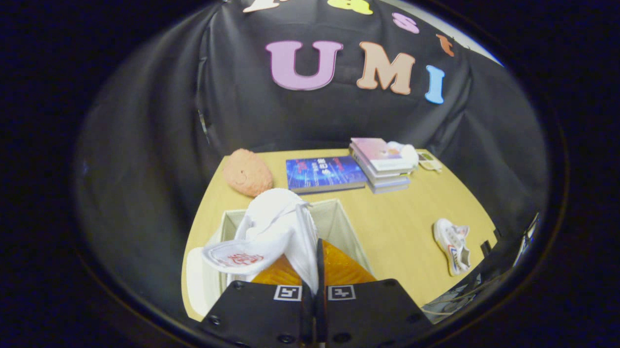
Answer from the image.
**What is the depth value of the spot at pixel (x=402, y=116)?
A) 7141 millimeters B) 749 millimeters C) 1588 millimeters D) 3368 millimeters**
B

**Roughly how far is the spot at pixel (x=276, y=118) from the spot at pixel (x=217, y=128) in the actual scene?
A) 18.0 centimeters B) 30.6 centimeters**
B

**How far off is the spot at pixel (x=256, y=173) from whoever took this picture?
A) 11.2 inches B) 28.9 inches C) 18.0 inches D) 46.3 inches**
C

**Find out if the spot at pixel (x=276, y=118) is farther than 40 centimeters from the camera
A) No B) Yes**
B

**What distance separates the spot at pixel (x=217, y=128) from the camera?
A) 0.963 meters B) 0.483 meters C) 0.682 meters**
C

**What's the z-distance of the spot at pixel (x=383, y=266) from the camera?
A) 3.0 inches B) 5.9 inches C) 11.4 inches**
C

